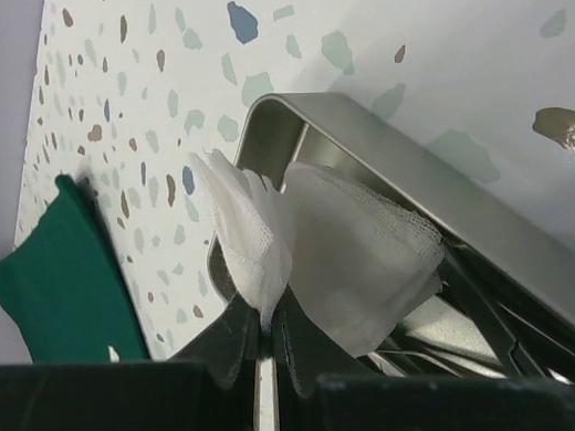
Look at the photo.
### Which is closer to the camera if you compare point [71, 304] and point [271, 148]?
point [271, 148]

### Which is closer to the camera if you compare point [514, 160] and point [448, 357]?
point [514, 160]

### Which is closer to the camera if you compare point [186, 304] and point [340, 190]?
point [340, 190]

